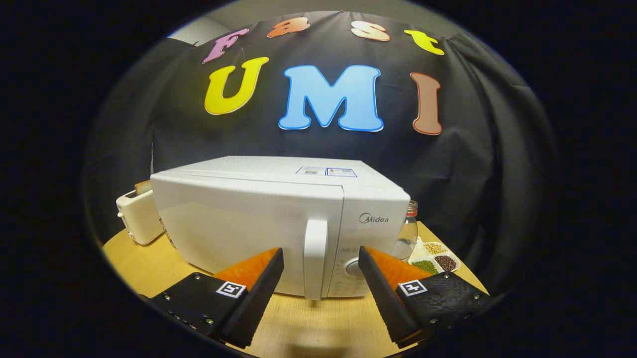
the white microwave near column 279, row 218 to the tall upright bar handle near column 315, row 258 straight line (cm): 5.4
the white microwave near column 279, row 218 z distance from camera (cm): 14.7
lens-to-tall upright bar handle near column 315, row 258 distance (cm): 13.2
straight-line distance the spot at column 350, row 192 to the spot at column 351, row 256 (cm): 8.7
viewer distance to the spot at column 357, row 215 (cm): 14.2
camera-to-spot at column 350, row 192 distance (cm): 13.9
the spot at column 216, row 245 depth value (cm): 17.2
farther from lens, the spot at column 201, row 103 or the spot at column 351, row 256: spot at column 201, row 103
